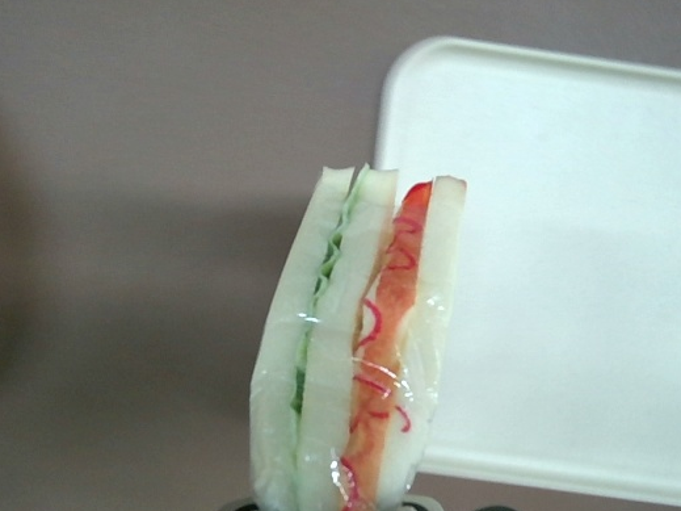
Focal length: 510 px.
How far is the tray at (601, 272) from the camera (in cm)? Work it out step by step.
True span ≈ 27.3 cm
Opposite edges: (571, 492), (629, 65)
Apparent span = √((629 - 571)² + (492 - 65)²) = 431 px
Depth = focal length · true span / apparent span = 510 · 27.3 / 431 = 32.3 cm
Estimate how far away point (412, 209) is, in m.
0.138
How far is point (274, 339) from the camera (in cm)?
11.9
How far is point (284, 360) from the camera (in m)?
0.116
